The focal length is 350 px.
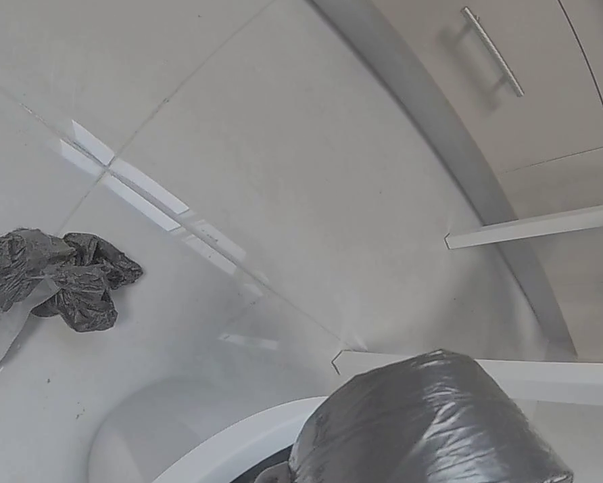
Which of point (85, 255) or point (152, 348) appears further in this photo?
point (152, 348)

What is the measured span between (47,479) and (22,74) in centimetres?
40.0

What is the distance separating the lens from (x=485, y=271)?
77.1 cm

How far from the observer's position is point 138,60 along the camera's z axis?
361mm

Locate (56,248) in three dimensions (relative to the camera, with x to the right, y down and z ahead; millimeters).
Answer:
(-185, 1, 231)

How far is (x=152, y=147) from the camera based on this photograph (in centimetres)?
35.7

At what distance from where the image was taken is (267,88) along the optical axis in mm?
465

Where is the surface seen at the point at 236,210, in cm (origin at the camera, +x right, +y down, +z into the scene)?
(-7.5, -3.7, 40.6)

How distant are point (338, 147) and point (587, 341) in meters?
0.96

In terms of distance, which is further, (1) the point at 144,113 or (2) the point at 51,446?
(1) the point at 144,113

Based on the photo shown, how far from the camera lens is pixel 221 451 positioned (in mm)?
109

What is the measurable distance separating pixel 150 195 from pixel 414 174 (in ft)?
1.57

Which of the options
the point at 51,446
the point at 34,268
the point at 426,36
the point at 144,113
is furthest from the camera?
the point at 426,36

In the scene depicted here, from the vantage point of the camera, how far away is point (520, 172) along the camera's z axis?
1.925 ft

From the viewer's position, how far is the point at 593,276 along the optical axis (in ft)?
2.18

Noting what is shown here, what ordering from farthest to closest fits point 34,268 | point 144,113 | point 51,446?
point 144,113
point 51,446
point 34,268

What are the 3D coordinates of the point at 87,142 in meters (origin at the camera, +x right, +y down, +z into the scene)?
(-0.213, -0.105, 0.316)

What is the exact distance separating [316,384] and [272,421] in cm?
33.0

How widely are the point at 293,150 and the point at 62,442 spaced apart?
43.3 cm

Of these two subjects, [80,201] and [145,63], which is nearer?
[80,201]

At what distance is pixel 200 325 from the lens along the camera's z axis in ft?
1.16

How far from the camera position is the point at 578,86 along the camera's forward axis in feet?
1.37

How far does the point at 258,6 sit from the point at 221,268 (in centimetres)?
40.2
